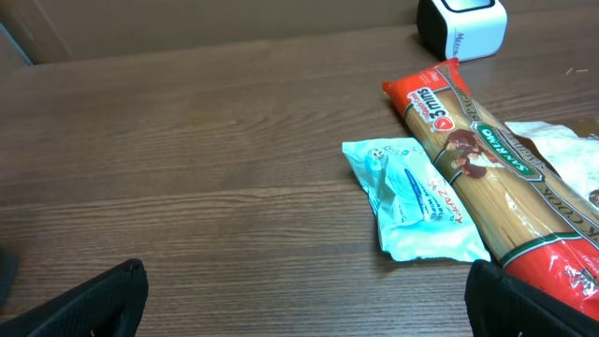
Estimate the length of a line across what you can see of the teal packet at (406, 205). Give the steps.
Physical size ≈ 6.7 cm
Edge pixels: (377, 217), (451, 187)
Size in pixels = sqrt((451 - 377)^2 + (217 - 187)^2) = 80 px
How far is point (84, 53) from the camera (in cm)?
64.7
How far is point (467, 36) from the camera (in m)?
0.420
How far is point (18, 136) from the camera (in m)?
0.427
